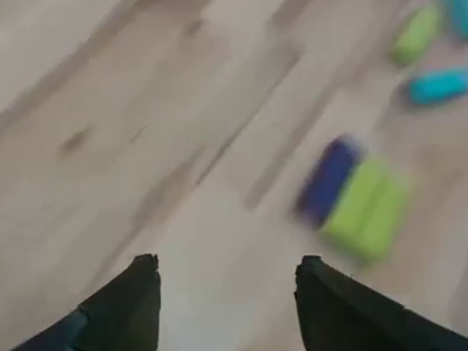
Sorting detections by x ascending, would the purple block located at [342, 157] come after or before an object sitting exactly at the image centre?
Options: after | before
Answer: after
If the gripper is at the image centre, which way, right or left, must it move in the image to get away from the yellow-green block located at [383, 221]?
Options: right | left
Answer: left
